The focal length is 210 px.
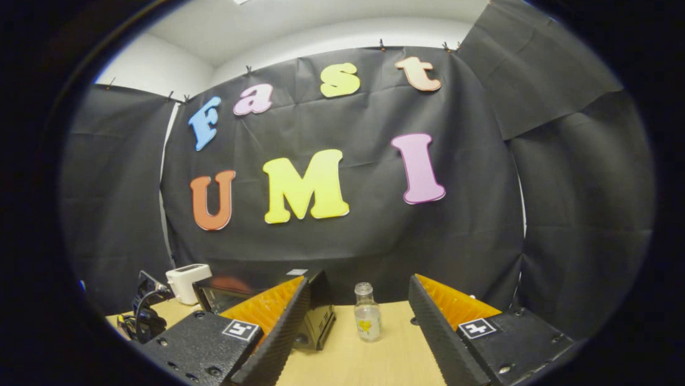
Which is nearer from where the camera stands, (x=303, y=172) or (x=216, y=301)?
(x=216, y=301)

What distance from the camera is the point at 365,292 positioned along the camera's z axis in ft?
1.258

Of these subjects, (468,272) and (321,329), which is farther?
(468,272)

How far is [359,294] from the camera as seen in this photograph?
387 millimetres

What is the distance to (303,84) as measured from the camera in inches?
34.16

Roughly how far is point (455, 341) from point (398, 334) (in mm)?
485

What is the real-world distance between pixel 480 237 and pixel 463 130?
0.496 meters

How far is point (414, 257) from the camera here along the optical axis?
66.0 centimetres

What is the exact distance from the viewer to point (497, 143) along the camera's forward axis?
638 mm

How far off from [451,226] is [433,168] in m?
0.252

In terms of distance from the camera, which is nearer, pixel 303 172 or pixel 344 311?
pixel 344 311

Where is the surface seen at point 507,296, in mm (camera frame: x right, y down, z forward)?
(695, 495, 526)

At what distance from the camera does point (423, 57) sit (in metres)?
0.808

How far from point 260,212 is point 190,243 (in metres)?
0.538

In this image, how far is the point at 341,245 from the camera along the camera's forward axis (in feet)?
2.355

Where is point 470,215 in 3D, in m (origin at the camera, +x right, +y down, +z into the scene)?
(0.468, 0.092, 0.637)

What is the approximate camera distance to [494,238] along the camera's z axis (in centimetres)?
59.0
